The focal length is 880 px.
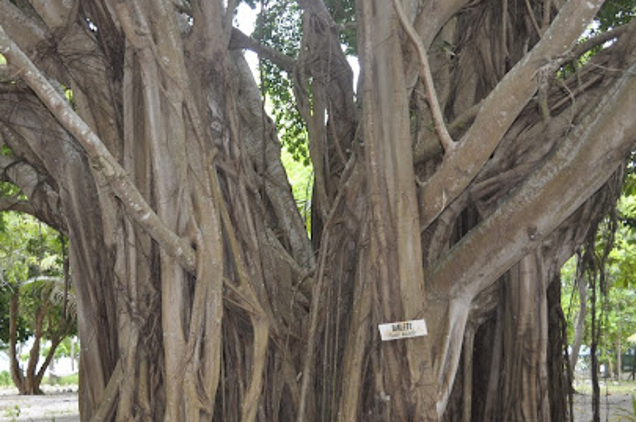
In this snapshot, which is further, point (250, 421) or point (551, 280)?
point (551, 280)

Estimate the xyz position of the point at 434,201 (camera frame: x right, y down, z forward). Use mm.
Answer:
(495, -40, 3752)

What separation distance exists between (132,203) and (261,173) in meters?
1.42

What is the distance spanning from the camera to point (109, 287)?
4.04 m

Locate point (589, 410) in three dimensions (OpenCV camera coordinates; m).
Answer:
(3.23, 2.37, 10.34)

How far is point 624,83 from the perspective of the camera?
143 inches

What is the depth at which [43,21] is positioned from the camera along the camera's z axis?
4.23 metres

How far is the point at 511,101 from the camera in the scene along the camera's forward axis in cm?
347

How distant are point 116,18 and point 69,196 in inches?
36.1

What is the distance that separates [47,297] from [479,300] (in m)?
14.3

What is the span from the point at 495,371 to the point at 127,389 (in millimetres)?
1986

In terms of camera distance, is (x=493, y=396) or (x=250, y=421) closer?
(x=250, y=421)

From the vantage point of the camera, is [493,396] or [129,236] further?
[493,396]

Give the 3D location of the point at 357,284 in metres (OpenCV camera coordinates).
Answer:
(0.17, 0.32, 3.86)

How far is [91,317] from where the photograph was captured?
4076 mm

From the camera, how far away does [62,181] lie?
4.15 metres

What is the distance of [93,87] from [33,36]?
36cm

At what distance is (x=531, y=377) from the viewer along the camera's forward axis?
440 centimetres

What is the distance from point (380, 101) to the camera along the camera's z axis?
3.76m

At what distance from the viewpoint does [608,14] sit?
5985 mm

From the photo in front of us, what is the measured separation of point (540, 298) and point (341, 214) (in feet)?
3.83
